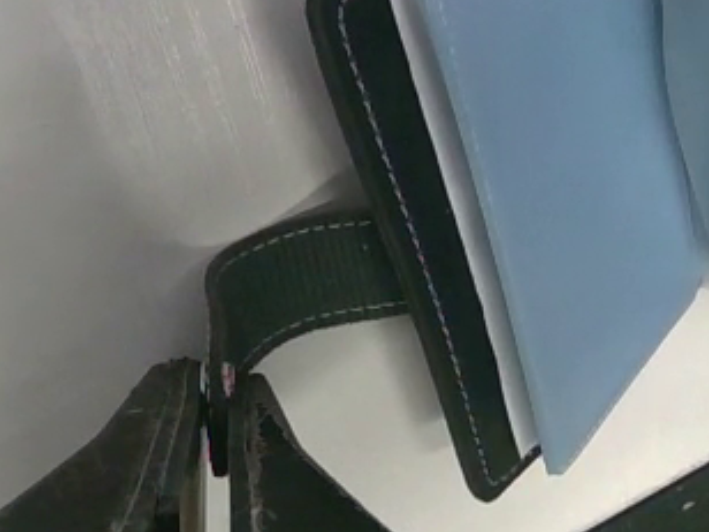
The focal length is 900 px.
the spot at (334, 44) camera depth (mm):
121
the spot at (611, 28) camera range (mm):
150
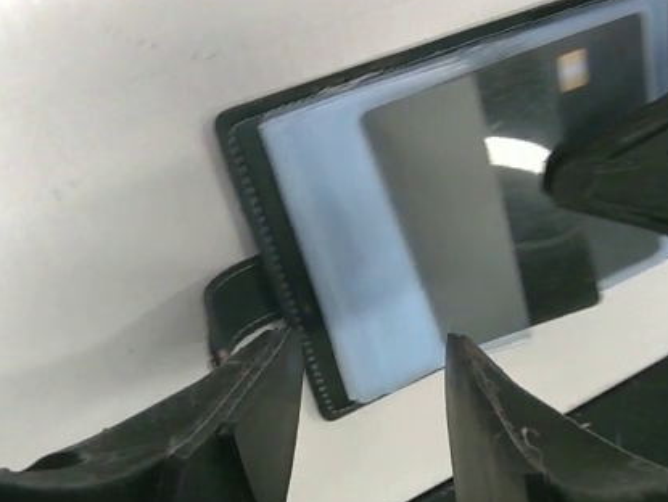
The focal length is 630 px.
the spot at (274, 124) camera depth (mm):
172
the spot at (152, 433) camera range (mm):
85
